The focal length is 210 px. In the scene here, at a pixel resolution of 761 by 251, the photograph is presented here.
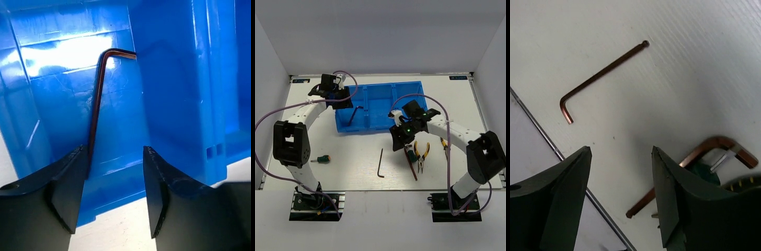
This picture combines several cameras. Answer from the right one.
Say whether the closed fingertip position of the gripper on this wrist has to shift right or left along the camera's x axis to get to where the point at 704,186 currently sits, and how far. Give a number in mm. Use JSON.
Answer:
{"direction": "right", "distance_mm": 37}

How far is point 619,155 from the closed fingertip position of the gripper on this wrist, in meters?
0.109

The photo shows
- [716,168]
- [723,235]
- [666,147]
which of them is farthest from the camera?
[666,147]

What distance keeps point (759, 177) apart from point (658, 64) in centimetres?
13.9

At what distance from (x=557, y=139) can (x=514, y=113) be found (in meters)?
0.085

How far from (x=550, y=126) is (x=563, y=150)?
3.9 centimetres

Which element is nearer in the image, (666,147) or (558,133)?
(666,147)

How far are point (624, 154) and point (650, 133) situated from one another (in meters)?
0.048

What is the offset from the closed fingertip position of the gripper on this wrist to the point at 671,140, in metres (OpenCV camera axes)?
(0.049, -0.003, 0.068)

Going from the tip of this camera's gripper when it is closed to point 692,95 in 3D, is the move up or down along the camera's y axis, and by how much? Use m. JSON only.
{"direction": "up", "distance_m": 0.046}

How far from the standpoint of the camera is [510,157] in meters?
0.368

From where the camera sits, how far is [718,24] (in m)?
0.163

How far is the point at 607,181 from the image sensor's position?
0.283 m

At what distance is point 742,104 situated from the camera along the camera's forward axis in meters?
0.176

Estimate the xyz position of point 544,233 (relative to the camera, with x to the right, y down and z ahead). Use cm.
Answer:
(-3.2, 3.8, 6.9)

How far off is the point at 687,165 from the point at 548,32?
0.215 m

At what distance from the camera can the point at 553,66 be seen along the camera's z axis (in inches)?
9.83

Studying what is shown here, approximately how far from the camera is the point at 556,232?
8.0 centimetres

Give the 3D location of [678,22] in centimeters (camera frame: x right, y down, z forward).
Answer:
(3.6, -8.7, 17.4)

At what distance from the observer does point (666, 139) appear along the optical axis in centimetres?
21.9

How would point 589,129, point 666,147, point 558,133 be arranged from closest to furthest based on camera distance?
point 666,147, point 589,129, point 558,133

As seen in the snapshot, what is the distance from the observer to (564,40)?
229 millimetres

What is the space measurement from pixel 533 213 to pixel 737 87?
17.2cm

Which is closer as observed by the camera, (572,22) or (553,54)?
(572,22)

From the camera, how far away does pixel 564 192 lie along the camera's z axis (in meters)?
0.090

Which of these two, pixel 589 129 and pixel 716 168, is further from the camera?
pixel 589 129

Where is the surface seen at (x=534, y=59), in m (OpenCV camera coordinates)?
(-0.129, -0.084, 0.259)
